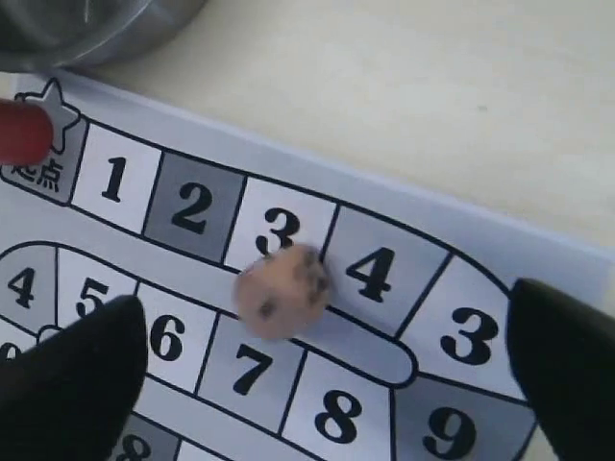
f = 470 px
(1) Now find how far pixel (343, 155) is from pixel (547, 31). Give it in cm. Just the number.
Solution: 8.7
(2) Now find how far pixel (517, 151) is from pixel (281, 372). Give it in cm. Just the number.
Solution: 13.7
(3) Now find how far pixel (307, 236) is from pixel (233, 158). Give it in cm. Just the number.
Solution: 5.0
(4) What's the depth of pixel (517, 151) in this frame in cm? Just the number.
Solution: 17.8
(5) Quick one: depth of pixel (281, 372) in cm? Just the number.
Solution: 21.6
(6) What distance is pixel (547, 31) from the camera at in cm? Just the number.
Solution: 17.4
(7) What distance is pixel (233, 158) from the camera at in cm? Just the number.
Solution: 21.7
